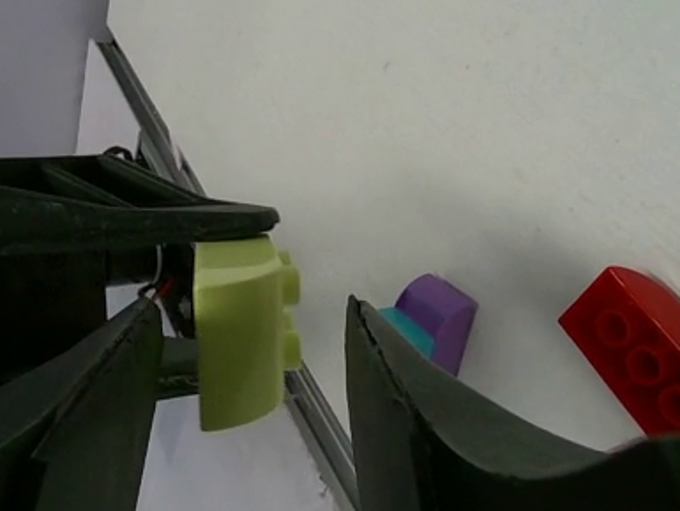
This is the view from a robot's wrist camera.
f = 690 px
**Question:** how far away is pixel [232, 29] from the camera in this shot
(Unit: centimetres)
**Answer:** Pixel [232, 29] sits about 50 cm away.

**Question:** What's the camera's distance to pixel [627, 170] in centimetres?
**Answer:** It's 26 cm away.

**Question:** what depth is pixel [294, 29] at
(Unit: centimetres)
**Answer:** Estimated at 43 cm.

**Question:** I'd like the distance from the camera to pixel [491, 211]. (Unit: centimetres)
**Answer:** Looks like 32 cm.

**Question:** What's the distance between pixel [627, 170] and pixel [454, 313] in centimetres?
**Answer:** Best guess: 10 cm.

